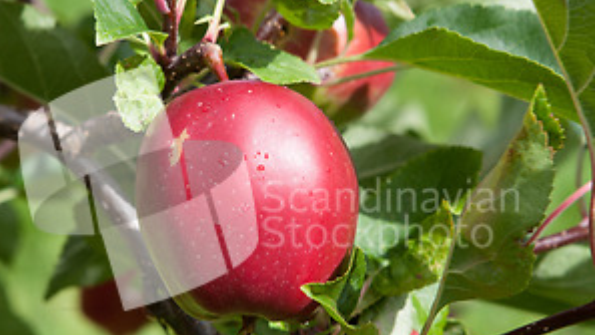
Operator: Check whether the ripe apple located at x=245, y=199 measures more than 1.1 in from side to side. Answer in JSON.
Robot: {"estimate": true}
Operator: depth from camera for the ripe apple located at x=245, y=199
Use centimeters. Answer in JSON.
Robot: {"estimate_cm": 46.3}
